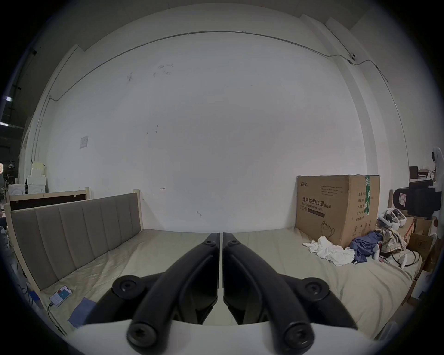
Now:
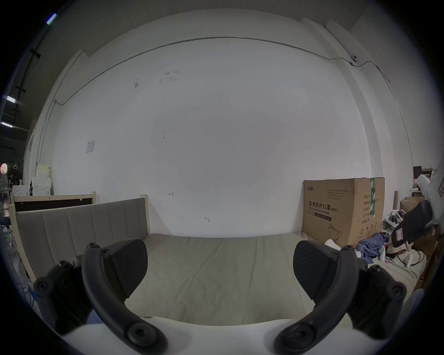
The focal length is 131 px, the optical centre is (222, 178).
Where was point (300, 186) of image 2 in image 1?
[293, 181]
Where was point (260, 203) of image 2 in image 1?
[252, 199]
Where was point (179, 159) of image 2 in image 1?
[171, 153]
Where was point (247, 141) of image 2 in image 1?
[240, 136]
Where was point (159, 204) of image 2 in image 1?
[151, 199]
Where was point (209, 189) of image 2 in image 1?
[201, 184]
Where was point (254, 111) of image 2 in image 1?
[248, 106]
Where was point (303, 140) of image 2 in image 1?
[297, 135]
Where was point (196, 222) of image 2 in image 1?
[189, 217]
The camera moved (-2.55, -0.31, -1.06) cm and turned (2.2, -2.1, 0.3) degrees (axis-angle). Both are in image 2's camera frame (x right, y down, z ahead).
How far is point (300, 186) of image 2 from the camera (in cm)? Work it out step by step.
Same point in image 1: (293, 181)
Lens distortion: too large to triangulate
Depth by eye ≈ 112.3 cm
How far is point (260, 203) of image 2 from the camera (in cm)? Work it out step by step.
Same point in image 1: (252, 199)
Lens distortion: small
With the camera's turn undone = (252, 199) rotated by (-2.2, 2.1, -0.3) degrees = (257, 204)
Parallax in x = 257 − 260 = -3 px, too small to triangulate
Depth by eye ≈ 112.7 cm
